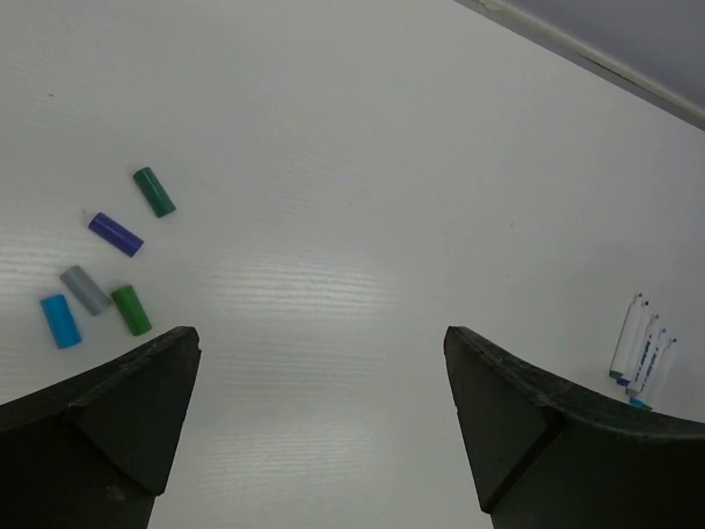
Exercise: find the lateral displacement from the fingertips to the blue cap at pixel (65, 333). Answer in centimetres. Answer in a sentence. I need to move sideways to line up with the blue cap at pixel (65, 333), and the move is 14.8 centimetres to the left.
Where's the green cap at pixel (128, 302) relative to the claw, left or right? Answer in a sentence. For alignment with the green cap at pixel (128, 302), the direction of travel is left.
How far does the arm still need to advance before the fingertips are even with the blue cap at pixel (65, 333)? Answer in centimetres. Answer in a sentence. Ignoring sideways offset, the blue cap at pixel (65, 333) is ahead of the fingertips along the gripper's pointing direction by 5.7 centimetres.
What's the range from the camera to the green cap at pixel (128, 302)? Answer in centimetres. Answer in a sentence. The camera sees the green cap at pixel (128, 302) at a depth of 26.9 centimetres.
